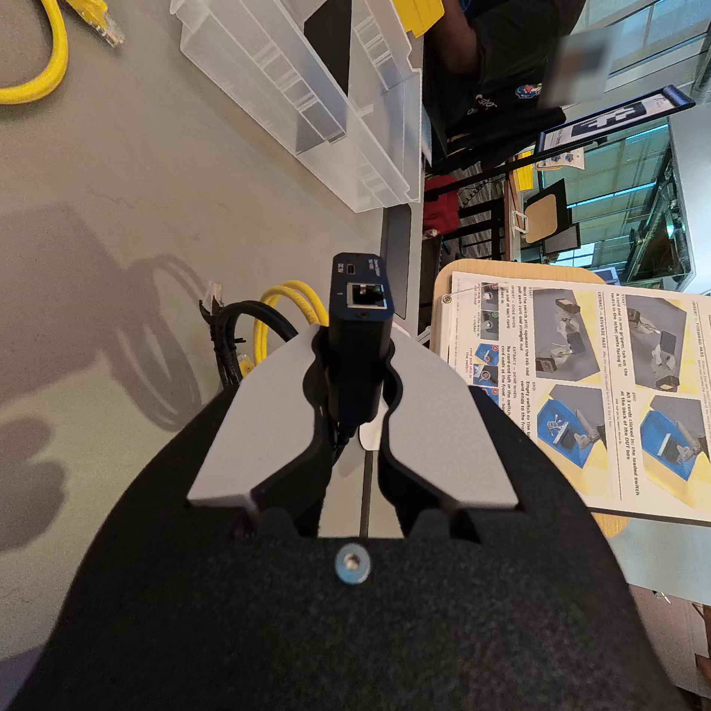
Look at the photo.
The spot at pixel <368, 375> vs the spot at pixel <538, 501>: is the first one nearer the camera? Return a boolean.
False

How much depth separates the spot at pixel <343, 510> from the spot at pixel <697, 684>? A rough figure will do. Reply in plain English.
With the spot at pixel <343, 510> set to zero depth, the spot at pixel <697, 684> sits at 3.95 m.

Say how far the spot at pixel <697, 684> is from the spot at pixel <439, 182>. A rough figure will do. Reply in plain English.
Taking depth into account, the spot at pixel <697, 684> and the spot at pixel <439, 182> are 7.77 m apart.

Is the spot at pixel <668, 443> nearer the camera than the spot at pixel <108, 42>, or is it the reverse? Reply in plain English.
Checking the spot at pixel <668, 443> against the spot at pixel <108, 42>, the one with less depth is the spot at pixel <108, 42>.

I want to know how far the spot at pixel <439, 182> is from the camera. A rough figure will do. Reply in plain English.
The distance between the lens and the spot at pixel <439, 182> is 2.26 m.

